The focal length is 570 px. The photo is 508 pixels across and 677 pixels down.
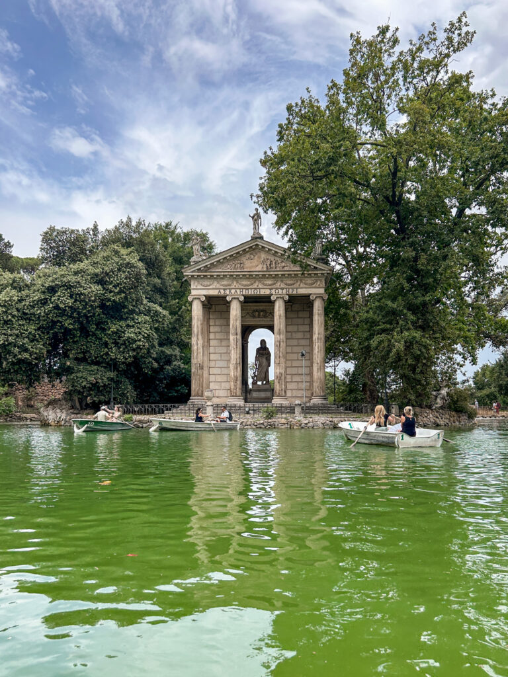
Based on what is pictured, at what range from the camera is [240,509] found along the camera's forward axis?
8.48 metres

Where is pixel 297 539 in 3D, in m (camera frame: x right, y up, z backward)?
(0.51, -2.34, -6.66)

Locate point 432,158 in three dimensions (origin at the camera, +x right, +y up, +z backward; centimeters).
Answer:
(998, 1009, -3194)

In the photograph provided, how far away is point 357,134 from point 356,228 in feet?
22.7

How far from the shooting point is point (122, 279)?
4475 centimetres

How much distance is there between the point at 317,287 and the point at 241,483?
34.2m

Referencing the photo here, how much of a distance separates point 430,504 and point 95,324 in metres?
38.8

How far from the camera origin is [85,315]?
144ft

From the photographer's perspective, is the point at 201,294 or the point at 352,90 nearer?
the point at 352,90

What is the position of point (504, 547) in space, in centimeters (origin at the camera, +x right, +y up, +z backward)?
(280, -234, -639)

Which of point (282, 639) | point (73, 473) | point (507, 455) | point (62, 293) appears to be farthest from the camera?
point (62, 293)

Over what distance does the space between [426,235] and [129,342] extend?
2337 centimetres

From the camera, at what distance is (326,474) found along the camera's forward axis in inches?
494

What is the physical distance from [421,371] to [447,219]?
903cm

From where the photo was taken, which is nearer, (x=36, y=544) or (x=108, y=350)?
(x=36, y=544)

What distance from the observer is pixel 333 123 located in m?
32.1

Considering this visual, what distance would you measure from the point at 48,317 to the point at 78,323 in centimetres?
240

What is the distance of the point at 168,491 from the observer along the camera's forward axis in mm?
10336

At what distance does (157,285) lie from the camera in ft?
184

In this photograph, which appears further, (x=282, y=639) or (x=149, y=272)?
(x=149, y=272)

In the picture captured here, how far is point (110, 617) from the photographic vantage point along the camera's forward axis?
4.29 m

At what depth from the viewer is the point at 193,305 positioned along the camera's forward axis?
4550 cm

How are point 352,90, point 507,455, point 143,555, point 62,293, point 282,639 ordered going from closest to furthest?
1. point 282,639
2. point 143,555
3. point 507,455
4. point 352,90
5. point 62,293
